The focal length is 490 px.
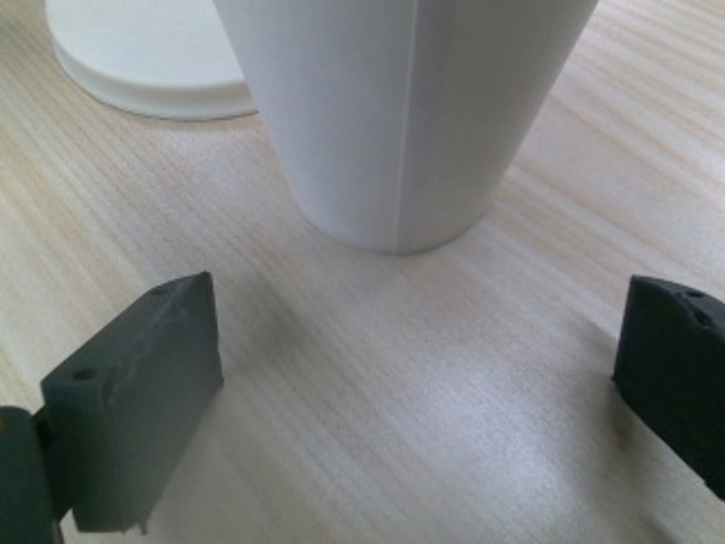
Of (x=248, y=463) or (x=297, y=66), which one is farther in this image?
(x=248, y=463)

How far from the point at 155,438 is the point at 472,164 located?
0.069m

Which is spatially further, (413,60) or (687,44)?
(687,44)

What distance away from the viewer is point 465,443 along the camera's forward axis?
0.314 ft

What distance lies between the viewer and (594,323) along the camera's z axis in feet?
0.351

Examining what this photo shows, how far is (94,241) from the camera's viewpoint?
12.0 centimetres

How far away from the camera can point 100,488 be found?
0.200 feet

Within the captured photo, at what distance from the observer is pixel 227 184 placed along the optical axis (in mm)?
128

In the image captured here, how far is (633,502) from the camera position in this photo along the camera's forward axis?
0.090 metres

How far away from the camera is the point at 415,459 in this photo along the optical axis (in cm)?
9.5

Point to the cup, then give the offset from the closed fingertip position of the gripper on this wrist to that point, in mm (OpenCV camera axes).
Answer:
[404,116], offset (-5, -30, -36)

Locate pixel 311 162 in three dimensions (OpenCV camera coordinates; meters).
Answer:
(-0.010, -0.021, 0.094)

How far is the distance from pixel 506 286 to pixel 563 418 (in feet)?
0.100

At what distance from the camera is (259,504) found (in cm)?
9.1

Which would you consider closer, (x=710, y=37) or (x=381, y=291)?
(x=381, y=291)

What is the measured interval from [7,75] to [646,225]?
0.186 metres

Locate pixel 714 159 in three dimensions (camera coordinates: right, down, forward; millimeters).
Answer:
(94, -30, 129)

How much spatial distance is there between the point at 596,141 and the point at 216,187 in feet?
0.336
